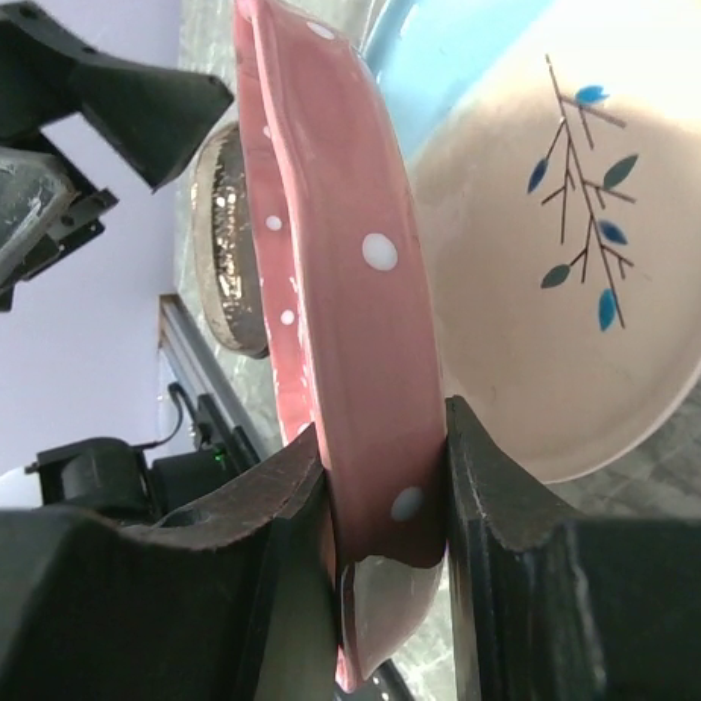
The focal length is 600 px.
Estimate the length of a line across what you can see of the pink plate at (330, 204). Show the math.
Real span ≈ 12.3 cm
Edge pixels: (305, 16), (396, 648)
Apparent span = √((396 − 305)² + (648 − 16)²) = 639 px
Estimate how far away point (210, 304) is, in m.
0.432
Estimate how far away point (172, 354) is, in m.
0.713
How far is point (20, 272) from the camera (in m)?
0.235
